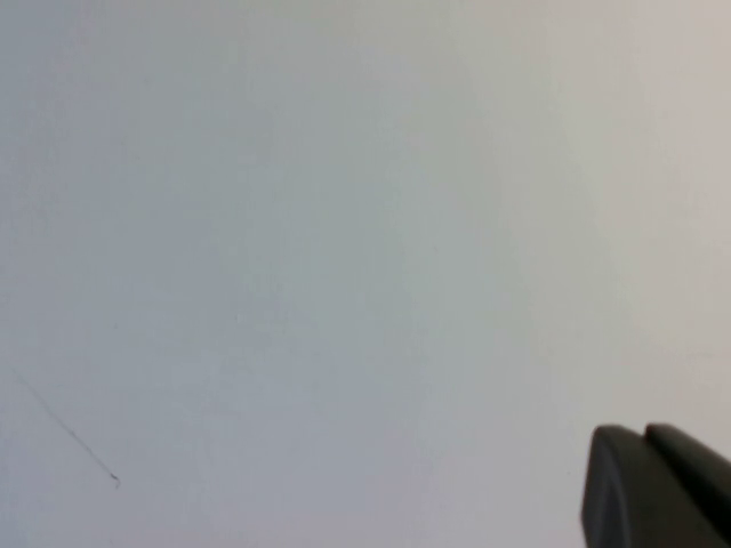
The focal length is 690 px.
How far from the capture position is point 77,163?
0.553 meters

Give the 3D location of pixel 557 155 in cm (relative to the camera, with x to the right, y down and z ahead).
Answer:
(15.1, -10.4, 54.2)

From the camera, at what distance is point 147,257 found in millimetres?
557

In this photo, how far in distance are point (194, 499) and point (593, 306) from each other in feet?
1.167

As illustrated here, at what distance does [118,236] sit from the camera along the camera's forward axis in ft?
1.828

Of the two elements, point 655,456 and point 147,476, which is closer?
point 655,456

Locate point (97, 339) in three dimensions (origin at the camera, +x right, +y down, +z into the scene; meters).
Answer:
(-0.214, 0.041, 0.560)

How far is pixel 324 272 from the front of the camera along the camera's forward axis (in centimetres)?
55.5

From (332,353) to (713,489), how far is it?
0.474 metres

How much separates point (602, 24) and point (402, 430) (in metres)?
0.354

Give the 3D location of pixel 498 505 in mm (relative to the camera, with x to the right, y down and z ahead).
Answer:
(109, 176, 566)

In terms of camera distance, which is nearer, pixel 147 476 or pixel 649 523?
pixel 649 523

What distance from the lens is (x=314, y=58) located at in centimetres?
54.4

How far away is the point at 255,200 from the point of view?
551 millimetres

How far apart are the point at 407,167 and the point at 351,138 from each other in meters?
0.049

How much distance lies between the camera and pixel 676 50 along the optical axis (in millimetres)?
536

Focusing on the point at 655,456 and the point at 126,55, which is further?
the point at 126,55

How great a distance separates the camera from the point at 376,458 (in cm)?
56.3

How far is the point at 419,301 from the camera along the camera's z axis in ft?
1.826

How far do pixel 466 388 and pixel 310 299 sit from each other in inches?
5.74

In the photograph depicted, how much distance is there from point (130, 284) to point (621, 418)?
40.8cm
